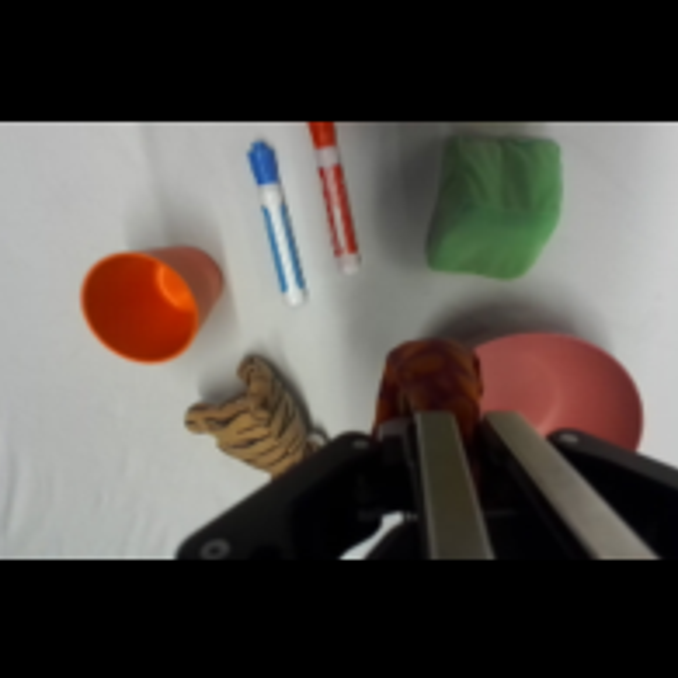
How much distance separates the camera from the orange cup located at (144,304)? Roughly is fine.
34 centimetres.

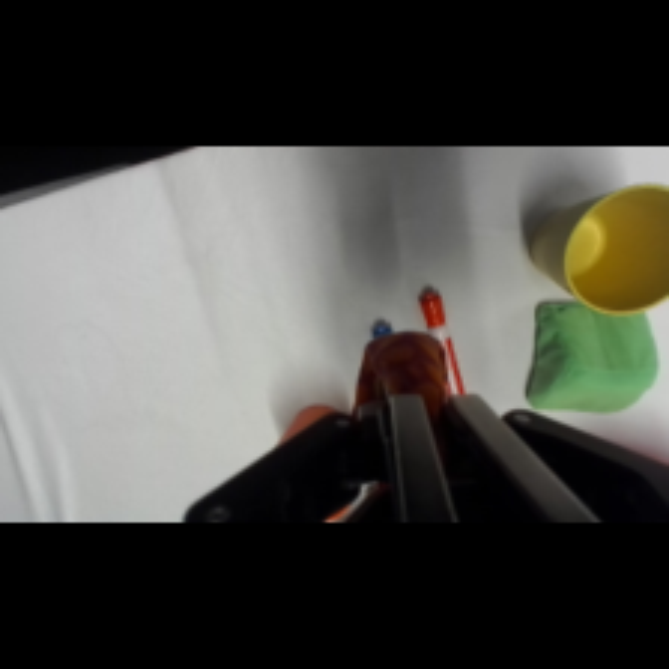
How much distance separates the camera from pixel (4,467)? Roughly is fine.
42 centimetres.

